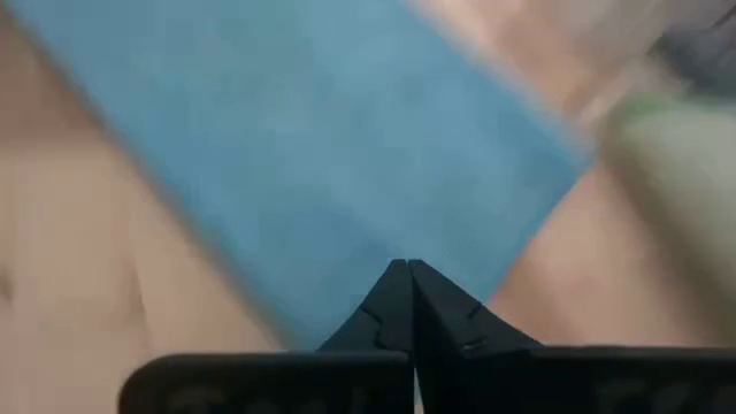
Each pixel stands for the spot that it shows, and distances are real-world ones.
As the crow flies, point (71,290) to point (309,196) is 9 centimeters.
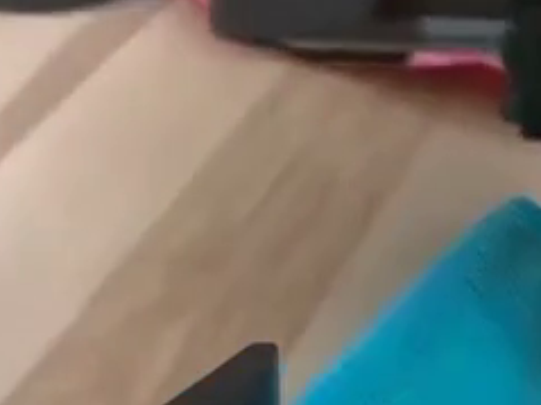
As the crow flies, point (57,388) to point (277,270) is 6 centimeters.
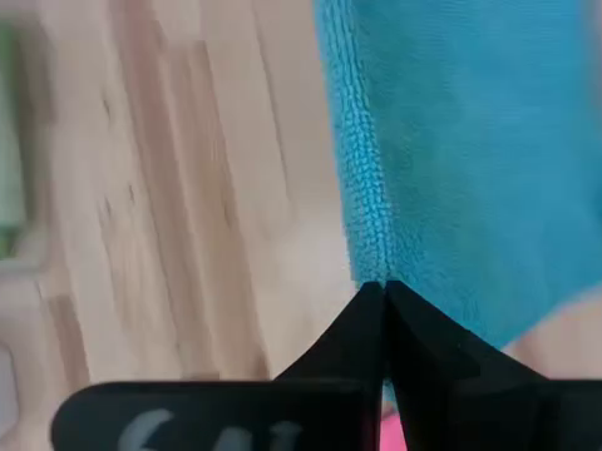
As the crow flies, point (39,405) to point (4,287) is 12 centimeters.
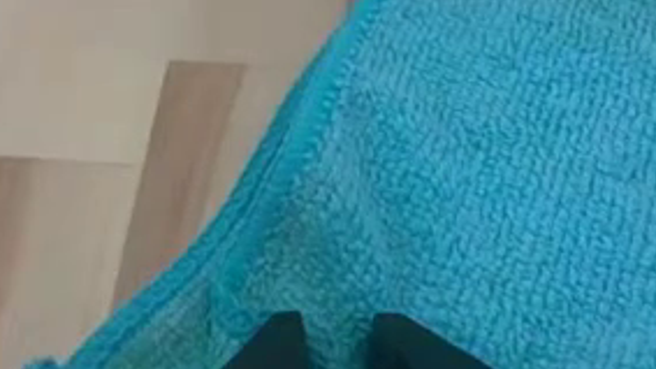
As the crow flies, point (274,172) to point (515,323) is 4 centimeters.
